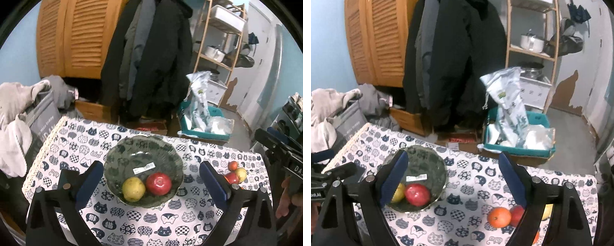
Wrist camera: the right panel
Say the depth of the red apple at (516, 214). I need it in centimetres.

approx. 26.5 centimetres

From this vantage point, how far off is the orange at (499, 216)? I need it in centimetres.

approx. 26.1 centimetres

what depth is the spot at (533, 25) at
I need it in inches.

approx. 25.4 inches

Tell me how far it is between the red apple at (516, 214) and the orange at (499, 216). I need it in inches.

approx. 2.1 inches

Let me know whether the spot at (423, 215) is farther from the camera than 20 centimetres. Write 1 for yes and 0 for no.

1

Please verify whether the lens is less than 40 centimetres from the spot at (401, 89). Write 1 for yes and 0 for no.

0

